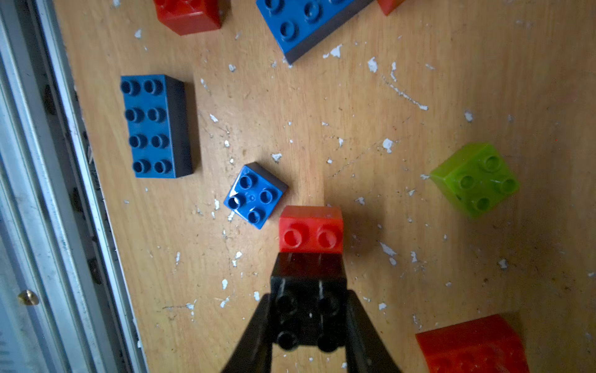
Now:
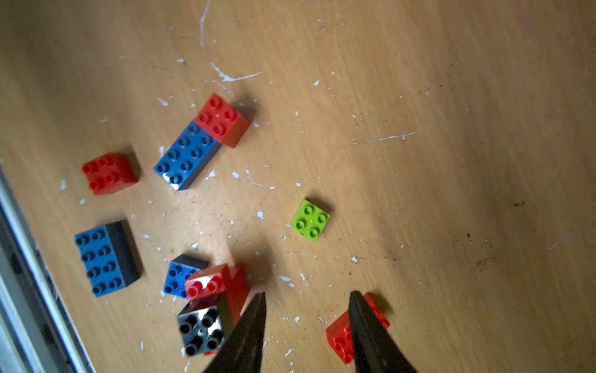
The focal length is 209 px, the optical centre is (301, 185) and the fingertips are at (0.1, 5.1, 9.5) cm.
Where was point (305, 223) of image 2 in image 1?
[472, 182]
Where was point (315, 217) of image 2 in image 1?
[493, 179]
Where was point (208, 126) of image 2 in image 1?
out of view
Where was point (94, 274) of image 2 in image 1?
[139, 144]
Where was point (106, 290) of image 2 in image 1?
[150, 172]
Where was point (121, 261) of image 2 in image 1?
[175, 140]
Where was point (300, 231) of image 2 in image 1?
[458, 192]
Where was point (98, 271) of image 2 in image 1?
[144, 142]
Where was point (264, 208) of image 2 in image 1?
[397, 136]
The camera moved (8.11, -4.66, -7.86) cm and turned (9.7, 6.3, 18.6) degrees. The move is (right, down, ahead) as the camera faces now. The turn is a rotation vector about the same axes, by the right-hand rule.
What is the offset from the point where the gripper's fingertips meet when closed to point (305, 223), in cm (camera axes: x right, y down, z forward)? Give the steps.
Match in image 1: (472, 182)
Lens distortion: small
Corrected for the turn = (472, 182) rotated by (-9.7, -6.3, -18.6) degrees = (432, 169)
Shift in x = 432 − 305 = 127 px
Pixels from centre = 432 − 301 = 131 px
Depth = (focal length × move right − pixels from centre × move ahead) / shift = (209 × 8.11 − 131 × (-7.86)) / 127 = (1694.99 − (-1029.66)) / 127 = 2724.65 / 127 = 21.5 cm
Right of the camera ≈ 0.4 cm
Down from the camera ≈ 3.6 cm
From the fingertips = (right, down, depth) − fingertips = (0.4, 3.6, 21.5) − (0.1, 5.1, 9.5) = (0.3, -1.5, 12.0) cm
Would closing now pinch that exact spot? no
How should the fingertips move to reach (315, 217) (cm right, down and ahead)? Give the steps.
Match in image 1: (493, 179)
Lens distortion: small
Corrected for the turn = (493, 179) rotated by (-9.7, -6.3, -18.6) degrees = (447, 161)
Shift in x = 447 − 315 = 132 px
Pixels from centre = 447 − 301 = 146 px
Depth = (focal length × move right − pixels from centre × move ahead) / shift = (209 × 8.11 − 146 × (-7.86)) / 132 = (1694.99 − (-1147.56)) / 132 = 2842.55 / 132 = 21.5 cm
Right of the camera ≈ 1.4 cm
Down from the camera ≈ 3.1 cm
From the fingertips = (right, down, depth) − fingertips = (1.4, 3.1, 21.5) − (0.1, 5.1, 9.5) = (1.3, -2.0, 12.0) cm
Would closing now pinch that exact spot? no
